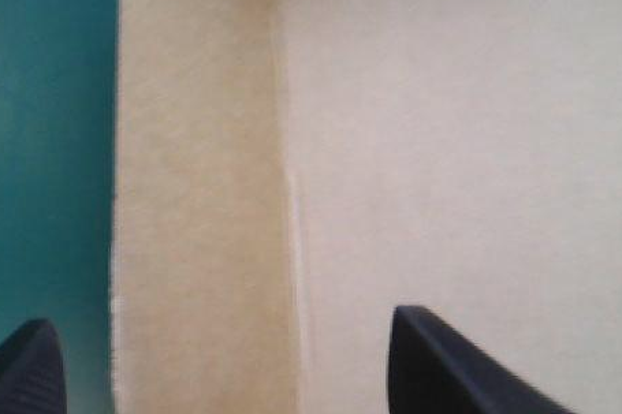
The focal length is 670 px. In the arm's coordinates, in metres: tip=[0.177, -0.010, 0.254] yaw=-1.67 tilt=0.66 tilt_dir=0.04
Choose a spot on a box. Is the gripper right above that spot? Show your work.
Box: at (369, 123)
Going straight down, the gripper lands at: (270, 376)
Offset right in the picture ≈ 0.053 m
Offset up in the picture ≈ 0.119 m
Picture right, in the arm's axes = (cos(yaw), sin(yaw)) = (cos(-1.67), sin(-1.67)) = (-0.099, -0.995)
Picture up, in the arm's axes = (-sin(yaw), cos(yaw)) = (0.995, -0.099)
Move = offset right × picture right + offset up × picture up = 0.053 × (-0.099, -0.995) + 0.119 × (0.995, -0.099) = (0.113, -0.065) m
Target = tip + move = (0.177, -0.010) + (0.113, -0.065) = (0.290, -0.075) m
Length of the move = √(0.113² + (-0.065)²) = 0.130 m
Lined up (within 0.02 m)? 0.130 ≥ 0.02, so no
